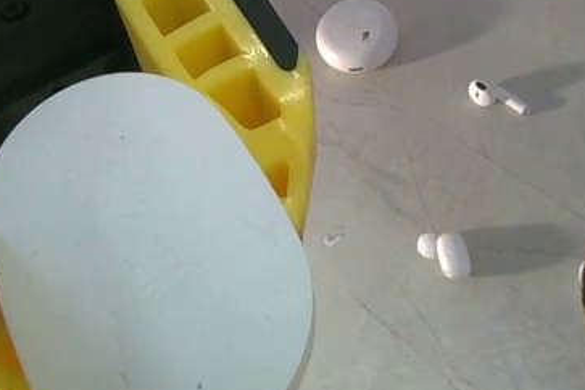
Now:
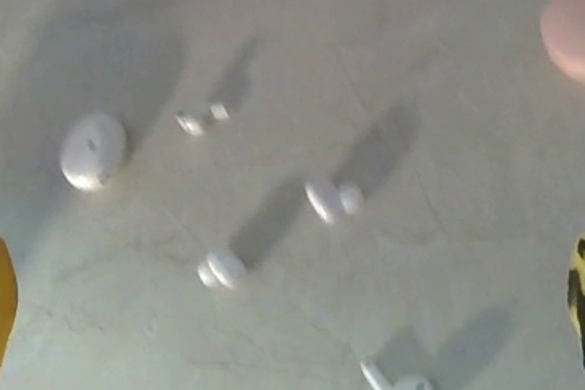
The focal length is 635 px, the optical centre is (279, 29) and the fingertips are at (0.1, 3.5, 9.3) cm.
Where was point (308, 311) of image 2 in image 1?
[512, 360]
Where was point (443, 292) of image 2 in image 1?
out of view
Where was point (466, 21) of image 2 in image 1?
out of view
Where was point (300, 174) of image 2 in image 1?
[571, 231]
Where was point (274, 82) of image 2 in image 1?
out of view
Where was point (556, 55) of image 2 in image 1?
out of view
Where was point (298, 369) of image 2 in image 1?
out of view
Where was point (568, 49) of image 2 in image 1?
out of view
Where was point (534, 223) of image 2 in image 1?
out of view
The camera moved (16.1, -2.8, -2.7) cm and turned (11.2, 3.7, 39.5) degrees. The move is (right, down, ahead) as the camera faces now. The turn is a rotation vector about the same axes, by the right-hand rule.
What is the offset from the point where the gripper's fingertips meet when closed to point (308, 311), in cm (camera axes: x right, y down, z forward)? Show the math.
In image 1: (512, 360)
Lens distortion: small
With the camera's turn undone = (512, 360) rotated by (-11.2, -3.7, -39.5) degrees = (697, 274)
Shift in x = 697 − 308 = 389 px
Pixels from centre = 697 − 279 = 418 px
Depth = (focal length × move right − pixels from centre × move ahead) ÷ shift = (635 × 16.1 − 418 × (-2.7)) ÷ 389 = (10223.5 − (-1128.6)) ÷ 389 = 11352.1 ÷ 389 = 29.2 cm
Right of the camera = (x − centre x) × depth ÷ focal length = (308 − 279) × 29.2 ÷ 635 = 1.3 cm
Down from the camera = (y − centre y) × depth ÷ focal length = (311 − 29) × 29.2 ÷ 635 = 13.0 cm
Offset = (right, down, depth) − fingertips = (1.3, 13.0, 29.2) − (0.1, 3.5, 9.3) = (1.2, 9.5, 19.9) cm
If I closed now, would that point be between the fingertips? no
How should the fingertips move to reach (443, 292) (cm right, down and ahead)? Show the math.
In image 1: out of view, so can't triangulate
Depth by eye ≈ 25.9 cm
Right of the camera = (x − centre x) × depth ÷ focal length = (443 − 279) × 25.9 ÷ 635 = 6.7 cm
Down from the camera = (y − centre y) × depth ÷ focal length = (292 − 29) × 25.9 ÷ 635 = 10.7 cm
Offset = (right, down, depth) − fingertips = (6.7, 10.7, 25.9) − (0.1, 3.5, 9.3) = (6.6, 7.2, 16.6) cm
If I closed now, would that point be between the fingertips? no
